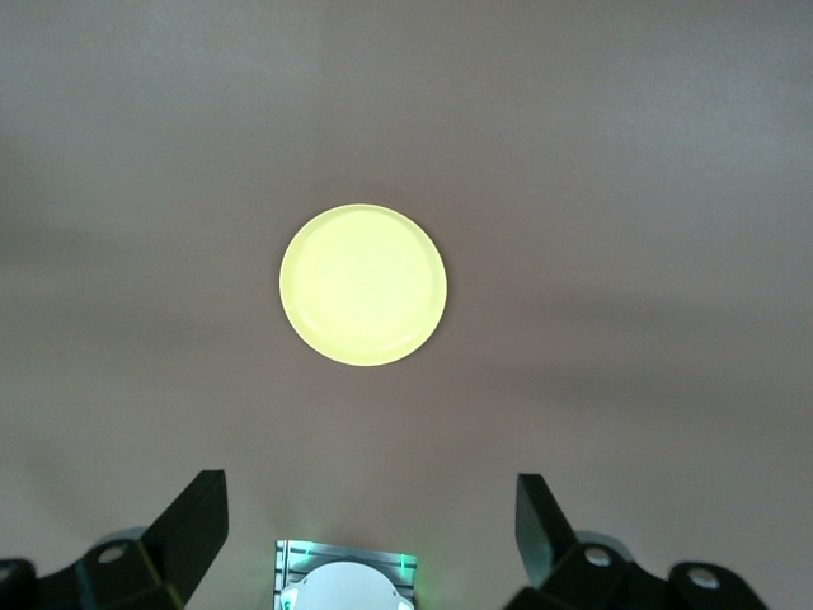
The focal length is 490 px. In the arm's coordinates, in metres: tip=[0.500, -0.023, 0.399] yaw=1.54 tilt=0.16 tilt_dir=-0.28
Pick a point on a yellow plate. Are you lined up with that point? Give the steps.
Yellow plate: at (362, 276)
Spot straight below the gripper: (410, 263)
Offset right in the image ≈ -0.055 m
Offset up in the image ≈ -0.015 m
Image right, in the arm's axes = (cos(yaw), sin(yaw)) = (cos(1.54), sin(1.54)) = (0.031, 1.000)
Image up, in the arm's axes = (-sin(yaw), cos(yaw)) = (-1.000, 0.031)
Move = offset right × image right + offset up × image up = -0.055 × (0.031, 1.000) + (-0.015) × (-1.000, 0.031) = (0.013, -0.055) m
Goal = tip + move = (0.500, -0.023) + (0.013, -0.055) = (0.513, -0.078) m
Distance to move = √(0.013² + (-0.055)²) = 0.057 m
Lined up (within 0.02 m)? 0.057 ≥ 0.02, so no
